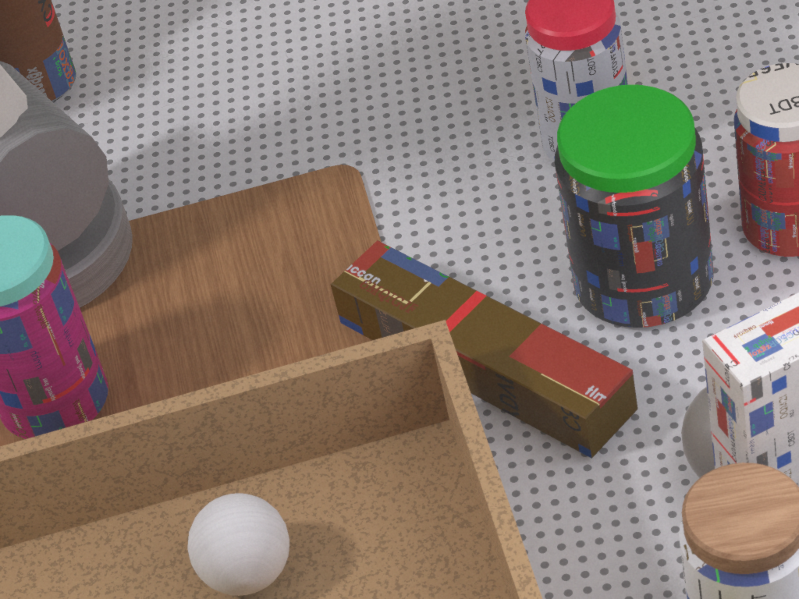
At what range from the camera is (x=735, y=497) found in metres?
1.148

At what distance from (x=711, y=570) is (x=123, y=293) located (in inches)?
19.52

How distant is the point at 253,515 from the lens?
1265 mm

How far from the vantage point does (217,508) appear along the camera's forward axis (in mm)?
1269

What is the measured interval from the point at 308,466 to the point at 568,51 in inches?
12.01

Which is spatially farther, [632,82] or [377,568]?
[632,82]

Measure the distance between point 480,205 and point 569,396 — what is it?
216mm

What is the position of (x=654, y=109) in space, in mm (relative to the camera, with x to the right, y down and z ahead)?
(148, -110, 1332)

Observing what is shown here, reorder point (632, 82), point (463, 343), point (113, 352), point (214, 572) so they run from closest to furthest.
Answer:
point (214, 572), point (463, 343), point (113, 352), point (632, 82)

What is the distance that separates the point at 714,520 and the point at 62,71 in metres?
0.674

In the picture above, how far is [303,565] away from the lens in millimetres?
1303

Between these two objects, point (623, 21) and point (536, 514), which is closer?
point (536, 514)

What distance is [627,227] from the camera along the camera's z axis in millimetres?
1324

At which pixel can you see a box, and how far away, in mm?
(492, 348), 1347 mm

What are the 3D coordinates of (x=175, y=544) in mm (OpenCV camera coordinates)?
(-130, 141, 1328)

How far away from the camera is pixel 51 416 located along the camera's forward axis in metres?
1.382

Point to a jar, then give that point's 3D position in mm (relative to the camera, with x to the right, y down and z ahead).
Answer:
(634, 205), at (134, -54, 1310)

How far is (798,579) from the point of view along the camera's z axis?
1.145 m

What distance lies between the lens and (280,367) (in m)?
1.311
